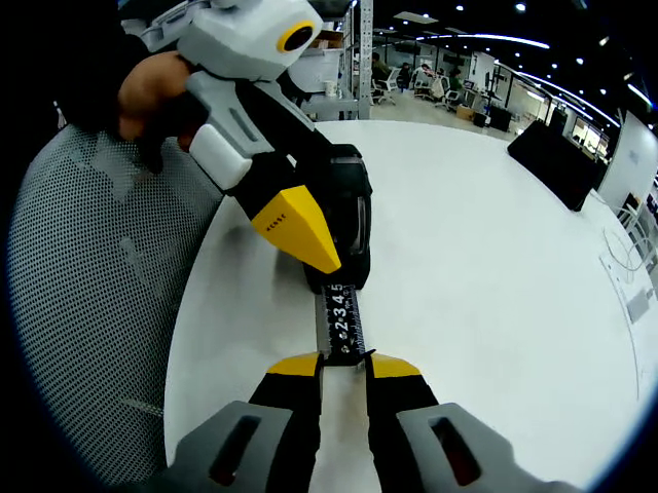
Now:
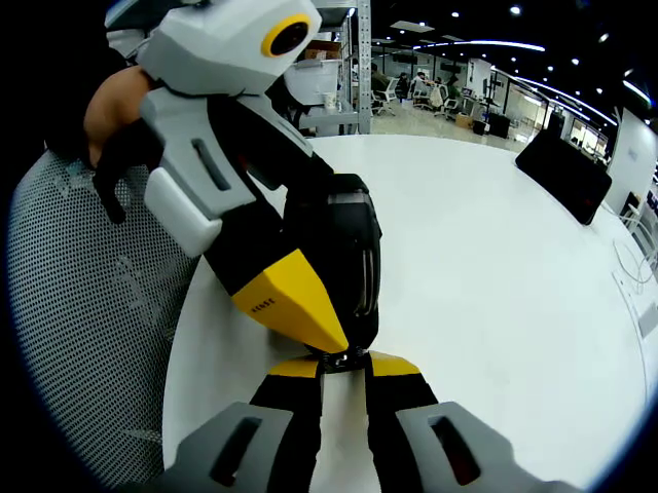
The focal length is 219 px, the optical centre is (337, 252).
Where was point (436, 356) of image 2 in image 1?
[423, 303]
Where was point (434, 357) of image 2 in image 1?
[422, 304]
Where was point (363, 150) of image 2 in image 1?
[361, 134]
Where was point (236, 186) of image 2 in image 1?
[262, 140]
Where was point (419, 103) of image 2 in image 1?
[421, 93]
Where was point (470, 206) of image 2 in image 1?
[459, 185]
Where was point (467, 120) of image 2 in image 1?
[468, 112]
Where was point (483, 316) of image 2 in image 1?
[467, 274]
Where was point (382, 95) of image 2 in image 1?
[384, 84]
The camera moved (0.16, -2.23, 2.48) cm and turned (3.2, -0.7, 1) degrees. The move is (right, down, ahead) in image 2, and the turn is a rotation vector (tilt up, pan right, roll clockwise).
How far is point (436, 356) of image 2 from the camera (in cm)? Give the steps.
In image 1: (423, 303)
Lens distortion: too large to triangulate
Depth ≈ 11.6 cm
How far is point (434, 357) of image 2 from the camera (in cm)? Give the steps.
In image 1: (422, 304)
Lens distortion: too large to triangulate
Depth ≈ 11.6 cm
